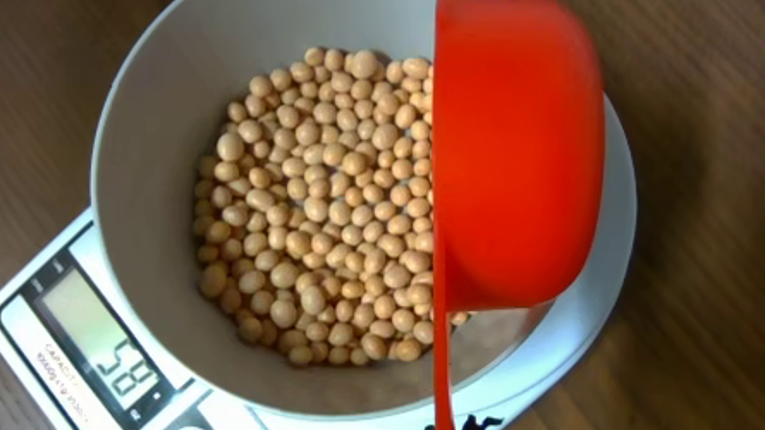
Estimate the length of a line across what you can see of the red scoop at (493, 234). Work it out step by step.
Real span ≈ 2.8 cm
Opposite edges: (435, 234), (593, 234)
Span in the image = 593 - 435 = 158 px
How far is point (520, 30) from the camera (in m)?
0.09
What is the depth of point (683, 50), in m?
0.22
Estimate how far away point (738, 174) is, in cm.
21.6
